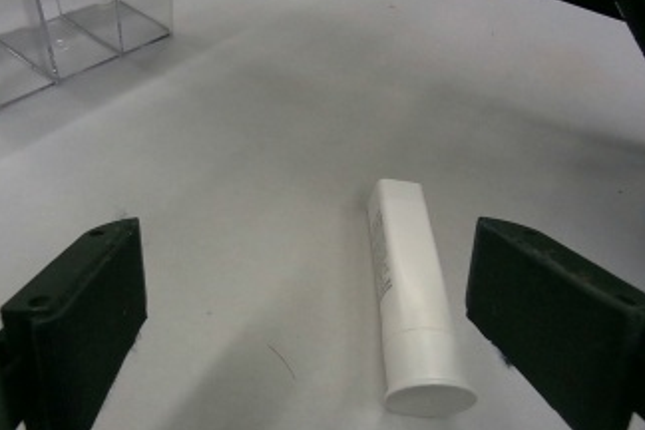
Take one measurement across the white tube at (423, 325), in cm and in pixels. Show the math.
Real size ≈ 9.0 cm
Edges: (411, 181), (432, 417)
Size in pixels = √((432 - 411)² + (417 - 181)²) = 237 px
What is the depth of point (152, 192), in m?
0.185
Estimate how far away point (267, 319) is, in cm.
15.4
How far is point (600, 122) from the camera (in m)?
0.277
